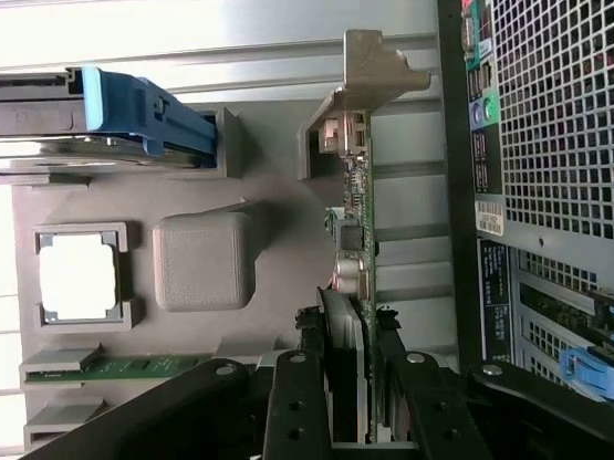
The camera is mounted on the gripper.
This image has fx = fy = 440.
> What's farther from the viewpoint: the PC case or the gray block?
the PC case
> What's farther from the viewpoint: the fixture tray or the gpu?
the fixture tray
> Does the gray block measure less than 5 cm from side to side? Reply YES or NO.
YES
